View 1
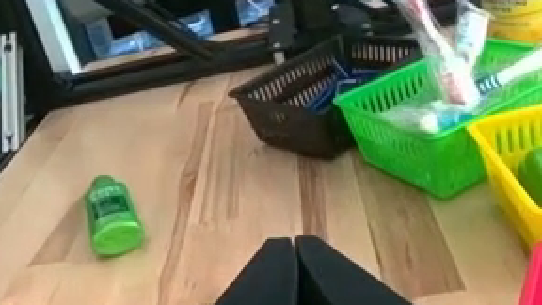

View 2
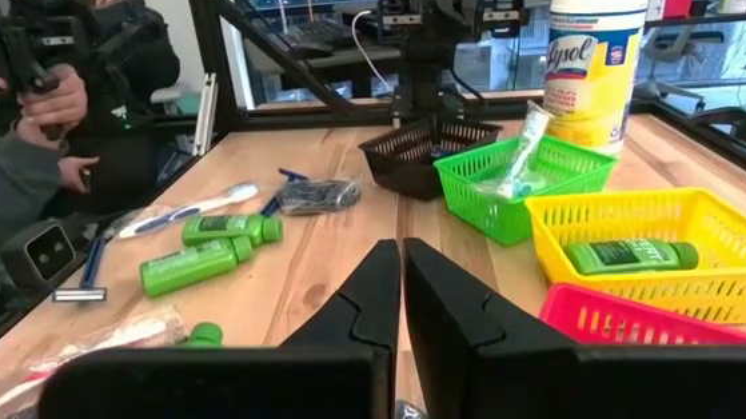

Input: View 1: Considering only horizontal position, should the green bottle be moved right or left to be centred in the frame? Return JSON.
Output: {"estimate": "right"}
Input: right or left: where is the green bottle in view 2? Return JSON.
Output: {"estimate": "left"}
